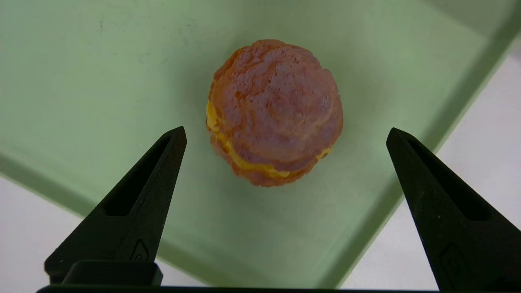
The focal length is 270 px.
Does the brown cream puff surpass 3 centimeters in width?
Yes
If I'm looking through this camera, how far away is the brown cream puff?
11.1 centimeters
